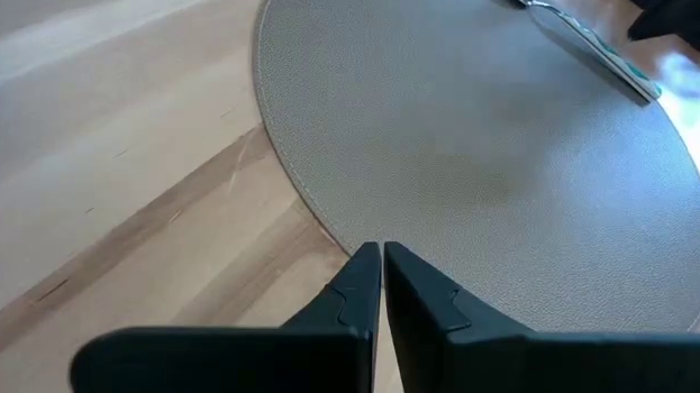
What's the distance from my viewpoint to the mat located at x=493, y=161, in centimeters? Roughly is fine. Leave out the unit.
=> 24
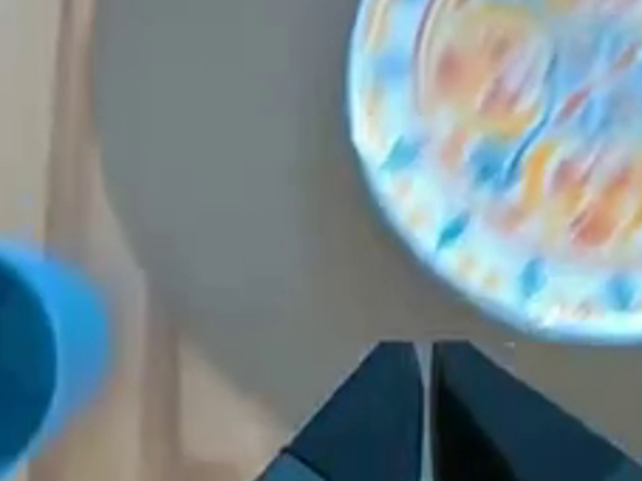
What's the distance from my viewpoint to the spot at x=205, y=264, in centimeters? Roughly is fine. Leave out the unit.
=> 37
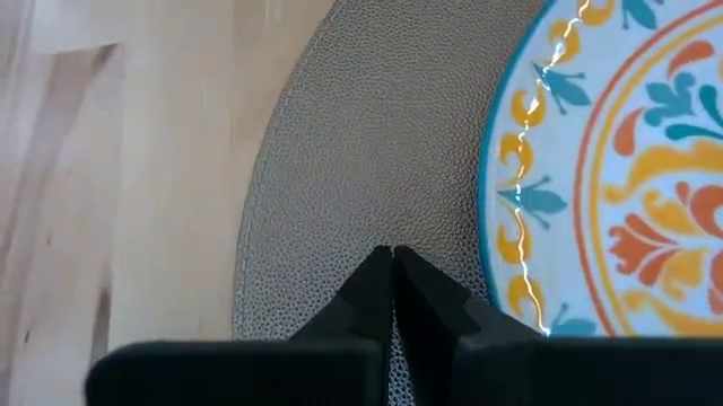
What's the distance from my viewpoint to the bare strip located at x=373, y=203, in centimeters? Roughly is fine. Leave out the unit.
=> 11
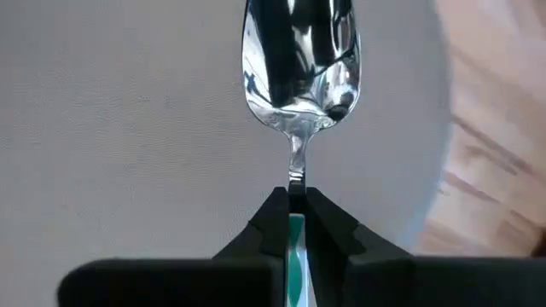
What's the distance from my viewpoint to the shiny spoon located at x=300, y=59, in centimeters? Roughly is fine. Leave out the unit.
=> 10
